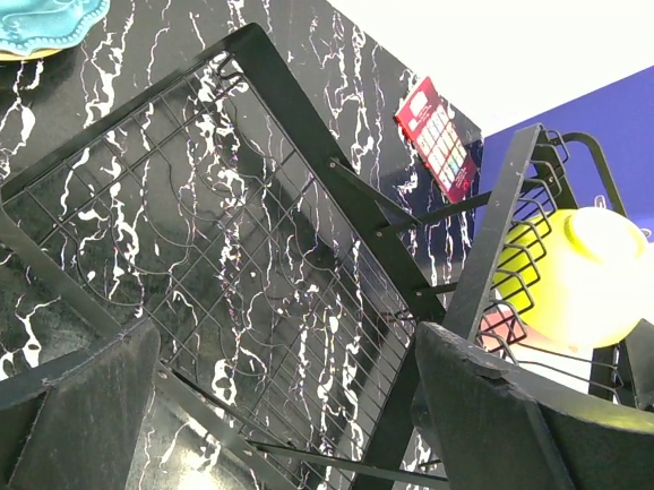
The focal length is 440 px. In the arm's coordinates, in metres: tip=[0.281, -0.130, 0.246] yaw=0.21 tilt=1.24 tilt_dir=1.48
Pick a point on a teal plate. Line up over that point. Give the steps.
Teal plate: pixel (17, 27)
Where the gripper would land: (78, 362)
Error right in the image ≈ -0.080 m
Error up in the image ≈ 0.214 m
Image right, in the arm's axes = (cos(yaw), sin(yaw)) = (cos(0.21), sin(0.21)) = (0.978, 0.208)
Image up, in the arm's axes = (-sin(yaw), cos(yaw)) = (-0.208, 0.978)
Move = error right × image right + error up × image up = -0.080 × (0.978, 0.208) + 0.214 × (-0.208, 0.978) = (-0.123, 0.193) m
New position = tip + move = (0.281, -0.130) + (-0.123, 0.193) = (0.158, 0.063) m
Length of the move = √((-0.123)² + 0.193²) = 0.229 m
Lined up already (within 0.02 m)? 0.229 ≥ 0.02, so no
